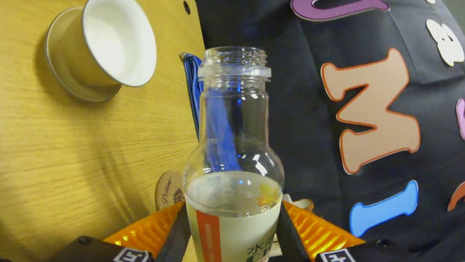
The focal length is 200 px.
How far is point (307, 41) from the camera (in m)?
0.56
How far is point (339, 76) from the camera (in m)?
0.54
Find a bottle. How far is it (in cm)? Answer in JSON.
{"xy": [235, 173], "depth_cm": 9.5}
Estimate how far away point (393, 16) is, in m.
0.49
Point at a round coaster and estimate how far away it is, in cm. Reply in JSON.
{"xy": [170, 185], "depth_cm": 27.4}
